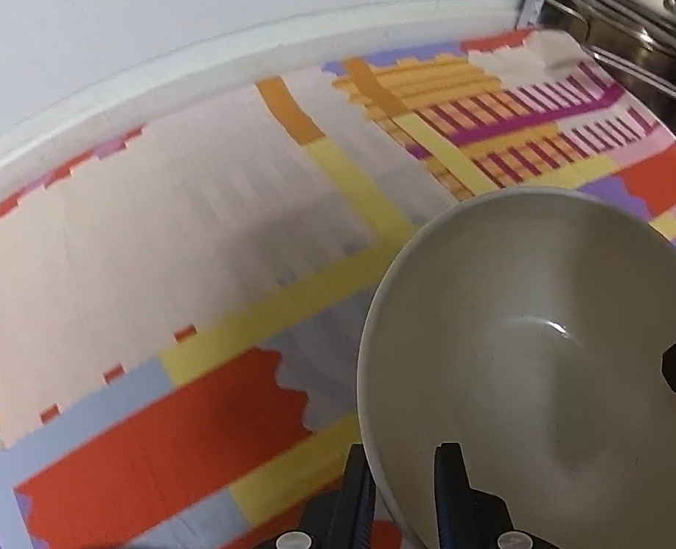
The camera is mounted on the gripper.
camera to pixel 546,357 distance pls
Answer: It's roughly 14.7 cm from the lens.
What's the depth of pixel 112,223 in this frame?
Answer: Estimated at 28.4 cm.
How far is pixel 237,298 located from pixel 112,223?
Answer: Just about 11.5 cm.
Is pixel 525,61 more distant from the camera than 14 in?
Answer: yes
